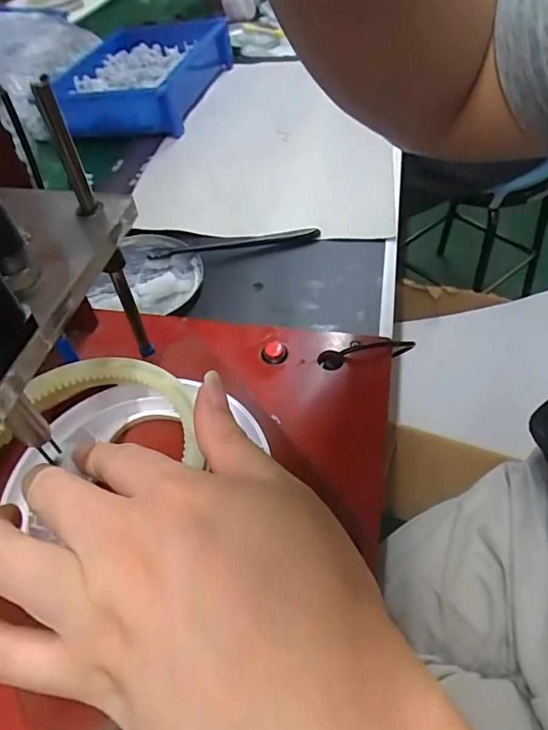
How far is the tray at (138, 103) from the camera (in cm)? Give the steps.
Edge pixels: (51, 85), (232, 65)
Physical span ≈ 29.4 cm
Span in the image = √((232 - 51)² + (85 - 65)²) = 182 px
Focal length ≈ 480 px
Depth = focal length × physical span / span in the image = 480 × 29.4 / 182 = 77.5 cm
